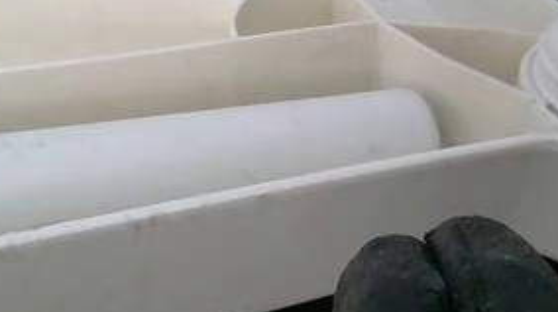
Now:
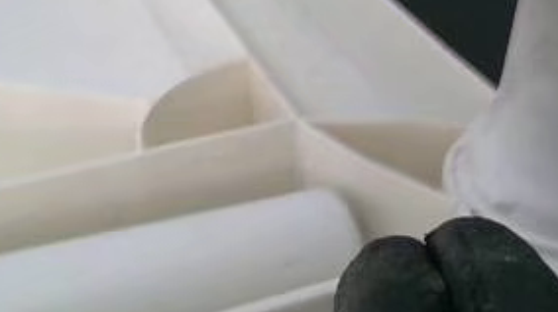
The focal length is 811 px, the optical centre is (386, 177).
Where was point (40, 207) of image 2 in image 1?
[140, 81]
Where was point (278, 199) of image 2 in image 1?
[359, 92]
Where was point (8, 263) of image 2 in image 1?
[113, 127]
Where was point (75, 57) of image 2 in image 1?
out of view
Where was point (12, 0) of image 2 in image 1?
out of view
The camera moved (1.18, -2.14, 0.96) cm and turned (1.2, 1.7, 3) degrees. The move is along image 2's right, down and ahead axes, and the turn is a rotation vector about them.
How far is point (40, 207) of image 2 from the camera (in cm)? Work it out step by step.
In image 1: (140, 81)
Lens distortion: small
Corrected for the turn = (140, 81) rotated by (-1.2, -1.7, -3) degrees = (110, 111)
Disparity in y = 111 - 207 = -96 px
Pixels from centre = 111 - 177 = -66 px
Depth = (focal length * move down - pixels from centre * move ahead) / disparity = (811 * (-2.14) - (-66) * 0.96) / (-96) = (-1735.54 - (-63.36)) / (-96) = -1672.18 / (-96) = 17.4 cm
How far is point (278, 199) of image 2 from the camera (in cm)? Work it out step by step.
In image 1: (359, 92)
Lens distortion: small
Corrected for the turn = (359, 92) rotated by (-1.2, -1.7, -3) degrees = (331, 111)
Disparity in y = 111 - 199 = -88 px
Pixels from centre = 111 - 177 = -66 px
Depth = (focal length * move down - pixels from centre * move ahead) / disparity = (811 * (-2.14) - (-66) * 0.96) / (-88) = (-1735.54 - (-63.36)) / (-88) = -1672.18 / (-88) = 19.0 cm
